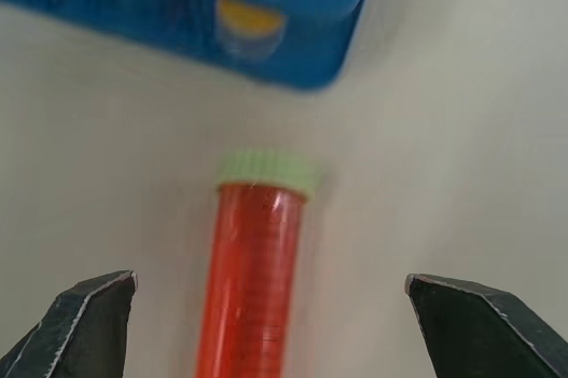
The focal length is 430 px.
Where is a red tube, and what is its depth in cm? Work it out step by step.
Pixel: (259, 220)
Edge pixels: (202, 327), (285, 338)
Span in the image = sqrt((285 - 202)^2 + (338 - 327)^2) = 84 px
Actual span ≈ 2.8 cm
Depth = focal length * actual span / span in the image = 430 * 2.8 / 84 = 14.3 cm
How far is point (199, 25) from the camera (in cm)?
16.6
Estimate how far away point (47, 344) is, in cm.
6.4
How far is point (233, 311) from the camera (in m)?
0.142
